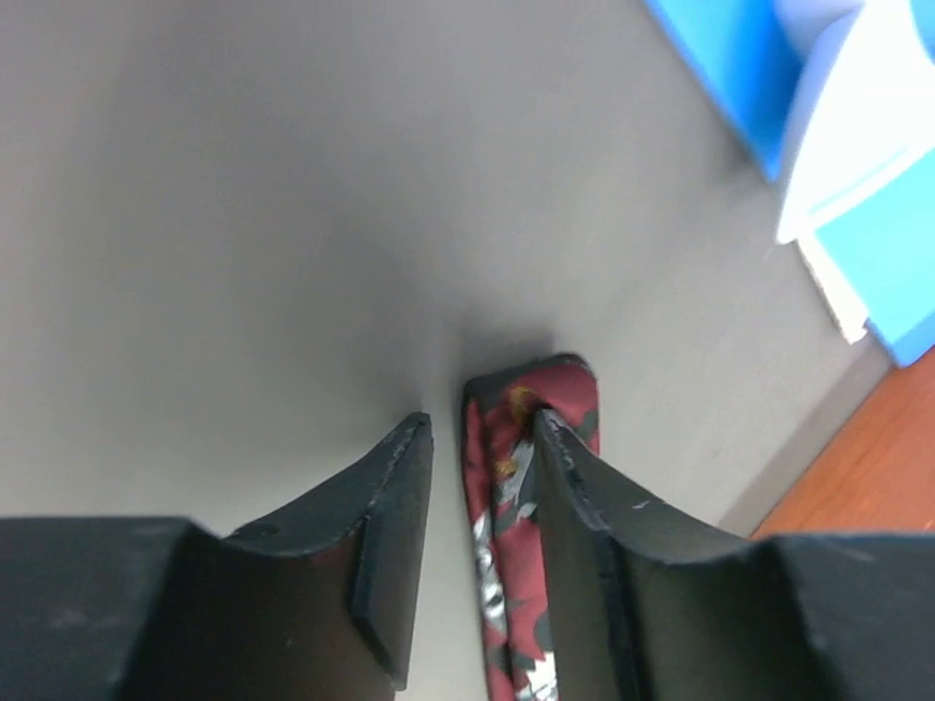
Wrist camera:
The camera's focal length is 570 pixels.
Judging by eye, the red fabric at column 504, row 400 is 14.7 cm from the camera.
The left-right offset of the red fabric with respect to the end effector is 0.7 cm to the right.
